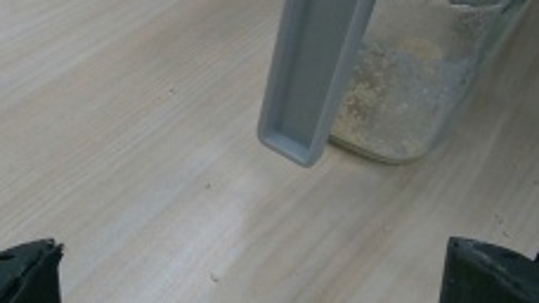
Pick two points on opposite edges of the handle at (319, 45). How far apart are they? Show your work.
Actual span ≈ 2.1 cm
Endpoints: (280, 31), (353, 57)
Apparent span = √((353 - 280)² + (57 - 31)²) = 77 px
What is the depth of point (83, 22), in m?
0.24
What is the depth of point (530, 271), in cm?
8.2
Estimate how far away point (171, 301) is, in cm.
16.0
